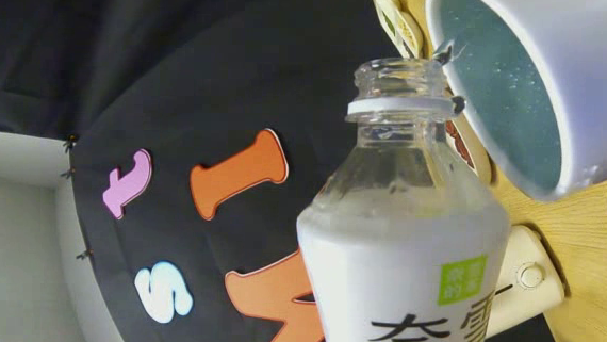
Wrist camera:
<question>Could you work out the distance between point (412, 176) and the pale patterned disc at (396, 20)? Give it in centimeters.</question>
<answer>52.2 cm</answer>
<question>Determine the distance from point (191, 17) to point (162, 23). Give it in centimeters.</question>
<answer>11.0 cm</answer>
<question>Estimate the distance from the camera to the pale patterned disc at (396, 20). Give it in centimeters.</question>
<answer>50.7 cm</answer>
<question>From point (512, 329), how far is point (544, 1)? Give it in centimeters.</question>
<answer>74.2 cm</answer>
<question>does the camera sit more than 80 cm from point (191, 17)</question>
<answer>yes</answer>
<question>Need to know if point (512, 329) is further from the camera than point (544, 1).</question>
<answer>yes</answer>
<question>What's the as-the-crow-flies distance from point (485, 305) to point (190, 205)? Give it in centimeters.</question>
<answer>92.6 cm</answer>
